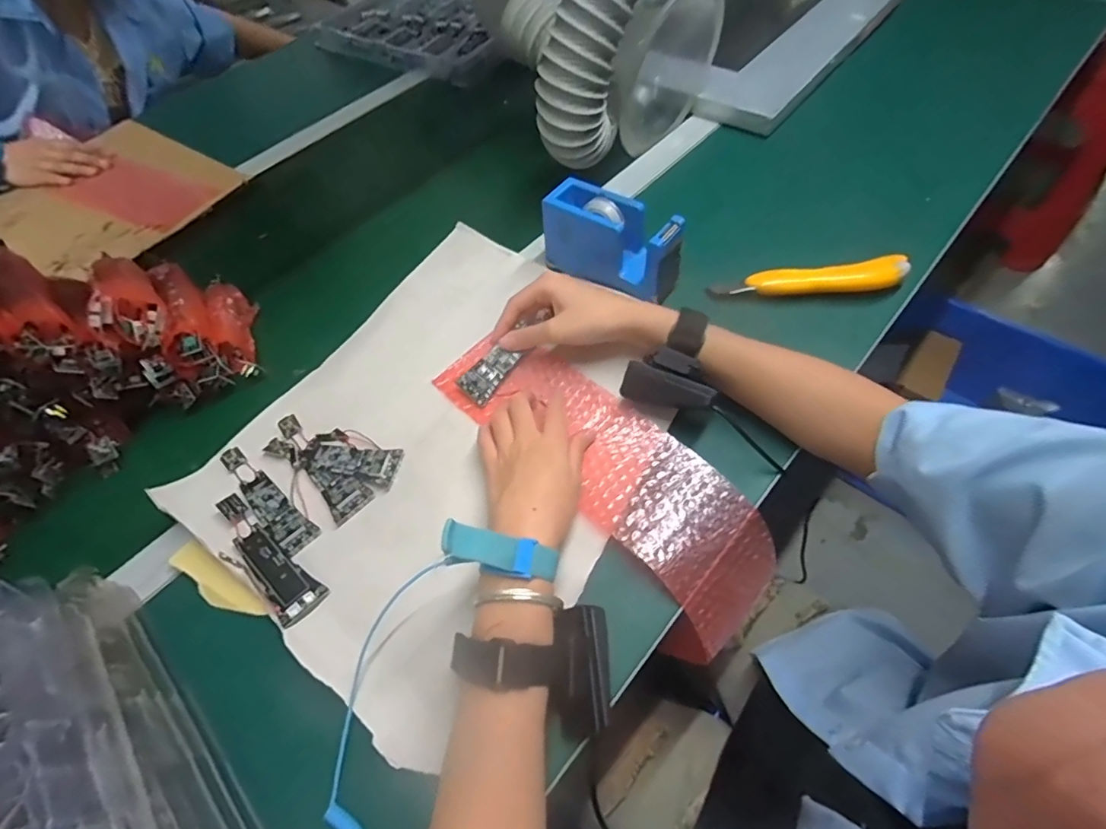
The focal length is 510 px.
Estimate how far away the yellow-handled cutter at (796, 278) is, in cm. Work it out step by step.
Opposite edges: (707, 292), (911, 268)
Actual size across the view ≈ 19.1 cm
Apparent size = √((911 − 707)² + (292 − 268)²) = 205 px
Distance from the camera = focal length × actual size ÷ apparent size = 510 × 19.1 ÷ 205 = 47.5 cm
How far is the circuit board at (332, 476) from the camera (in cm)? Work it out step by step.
Opposite edges: (272, 438), (352, 517)
Actual size across the view ≈ 9.3 cm
Apparent size = √((352 − 272)² + (517 − 438)²) = 112 px
Distance from the camera = focal length × actual size ÷ apparent size = 510 × 9.3 ÷ 112 = 42.3 cm
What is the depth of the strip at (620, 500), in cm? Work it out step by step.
Opposite edges: (484, 339), (738, 633)
Actual size across the view ≈ 31.8 cm
Apparent size = √((738 − 484)² + (633 − 339)²) = 389 px
Distance from the camera = focal length × actual size ÷ apparent size = 510 × 31.8 ÷ 389 = 41.7 cm
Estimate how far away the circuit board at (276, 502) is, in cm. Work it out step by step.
Opposite edges: (221, 455), (308, 544)
Actual size across the view ≈ 10.1 cm
Apparent size = √((308 − 221)² + (544 − 455)²) = 124 px
Distance from the camera = focal length × actual size ÷ apparent size = 510 × 10.1 ÷ 124 = 41.5 cm
